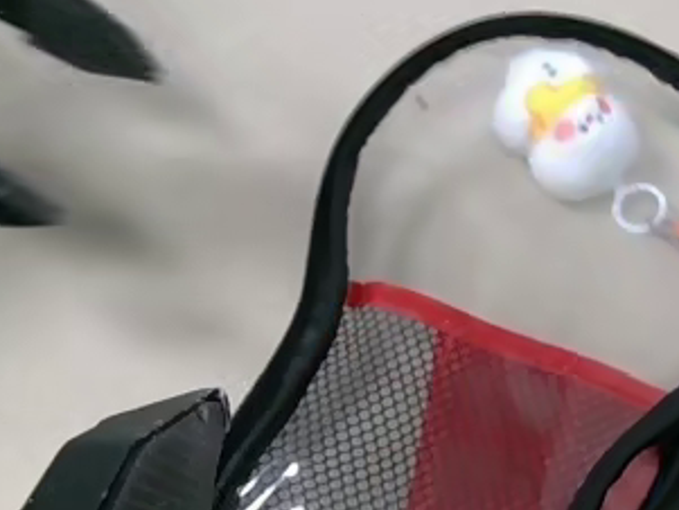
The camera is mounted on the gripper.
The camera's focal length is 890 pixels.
Input: Which is the closer of the two, pixel x=398, y=71 or pixel x=258, y=423? Answer in a sentence.
Output: From the camera's viewpoint, the closer of pixel x=398, y=71 and pixel x=258, y=423 is pixel x=258, y=423.
Input: Which is the closer of the two, pixel x=443, y=377 or pixel x=420, y=256? Answer in a sentence.
Output: From the camera's viewpoint, the closer of pixel x=443, y=377 and pixel x=420, y=256 is pixel x=443, y=377.
Input: camera to pixel x=434, y=323 distance pls
Answer in a sentence.
Output: In this image, the depth of pixel x=434, y=323 is roughly 0.31m.
Input: If you measured straight from pixel x=418, y=391 to pixel x=258, y=423 with a ruler, what would you get? Answer in a sentence.
Output: The vector from pixel x=418, y=391 to pixel x=258, y=423 has a length of 0.05m.
Input: Pixel x=418, y=391 — depth? Answer in a sentence.
Output: Pixel x=418, y=391 sits 0.29m from the camera.
Input: What's the distance to pixel x=77, y=12 from the camera position? Answer in a sentence.
Output: The distance between the lens and pixel x=77, y=12 is 0.33m.
